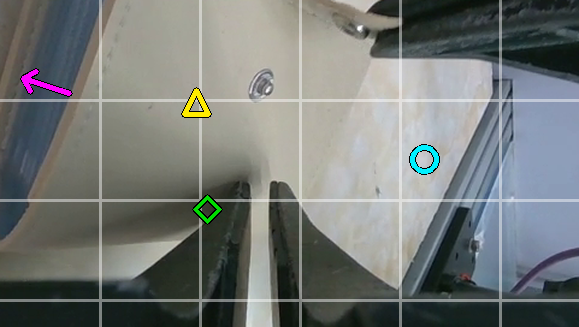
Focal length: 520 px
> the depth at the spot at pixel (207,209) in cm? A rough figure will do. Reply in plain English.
Close to 12 cm.
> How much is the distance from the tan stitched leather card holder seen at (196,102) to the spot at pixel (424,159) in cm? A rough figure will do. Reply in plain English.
approx 28 cm
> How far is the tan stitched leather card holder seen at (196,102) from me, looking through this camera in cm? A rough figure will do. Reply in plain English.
Looks like 12 cm.
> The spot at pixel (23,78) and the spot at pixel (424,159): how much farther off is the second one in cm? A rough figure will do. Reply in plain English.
The spot at pixel (424,159) is 26 cm farther back.
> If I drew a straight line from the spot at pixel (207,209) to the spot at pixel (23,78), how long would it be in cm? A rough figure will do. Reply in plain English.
I'd say 5 cm.
